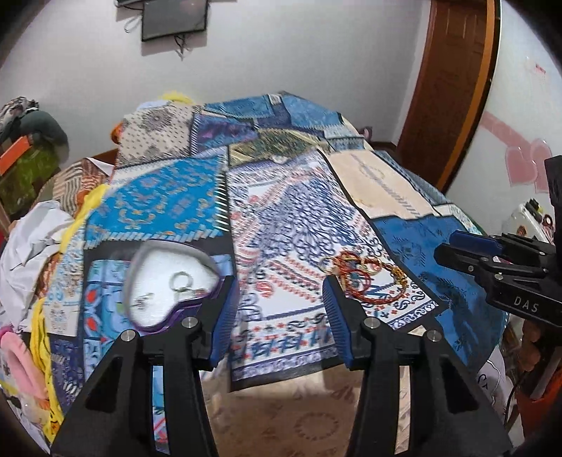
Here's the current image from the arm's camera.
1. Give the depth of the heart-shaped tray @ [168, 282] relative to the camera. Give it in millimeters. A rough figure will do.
181 mm
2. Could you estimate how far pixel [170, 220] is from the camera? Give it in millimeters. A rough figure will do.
265 mm
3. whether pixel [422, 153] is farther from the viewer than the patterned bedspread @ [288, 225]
yes
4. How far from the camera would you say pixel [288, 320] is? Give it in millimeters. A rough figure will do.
152 mm
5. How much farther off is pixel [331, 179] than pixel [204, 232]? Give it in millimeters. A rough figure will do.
41 mm
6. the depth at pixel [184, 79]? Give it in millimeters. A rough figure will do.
1029 mm
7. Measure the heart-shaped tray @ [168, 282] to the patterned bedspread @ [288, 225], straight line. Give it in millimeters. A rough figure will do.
132 mm
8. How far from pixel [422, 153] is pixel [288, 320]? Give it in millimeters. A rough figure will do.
2127 mm
